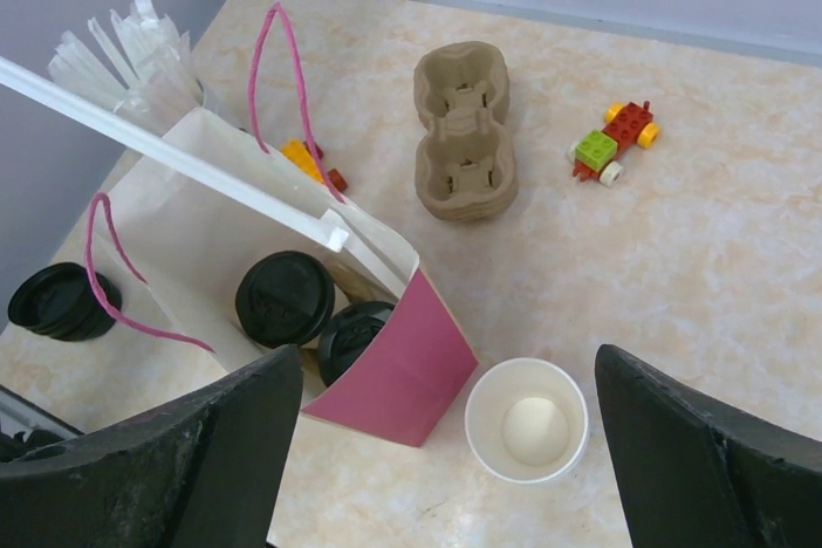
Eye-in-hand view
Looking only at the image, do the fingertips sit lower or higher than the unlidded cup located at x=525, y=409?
higher
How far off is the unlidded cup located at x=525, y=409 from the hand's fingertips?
33.8 centimeters
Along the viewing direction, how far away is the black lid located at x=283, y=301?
44.1 centimeters
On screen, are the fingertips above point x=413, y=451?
yes
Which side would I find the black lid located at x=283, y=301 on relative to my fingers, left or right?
left
